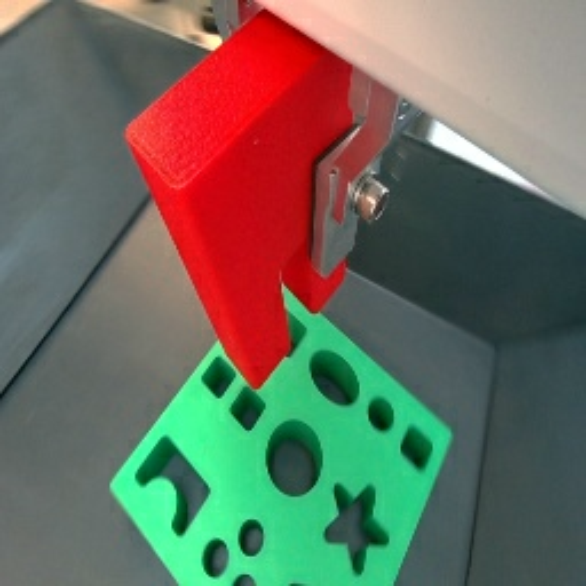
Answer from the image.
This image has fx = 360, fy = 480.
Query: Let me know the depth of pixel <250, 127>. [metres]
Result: The depth is 0.096 metres.
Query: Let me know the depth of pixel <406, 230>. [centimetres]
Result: I'd estimate 42.1 centimetres.
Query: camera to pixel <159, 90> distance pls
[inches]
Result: Roughly 19.0 inches from the viewpoint.
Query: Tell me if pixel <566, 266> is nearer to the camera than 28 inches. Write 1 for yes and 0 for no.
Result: 1
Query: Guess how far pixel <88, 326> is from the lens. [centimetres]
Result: Estimated at 43.2 centimetres.
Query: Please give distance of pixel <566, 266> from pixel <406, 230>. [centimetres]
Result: I'd say 15.9 centimetres.
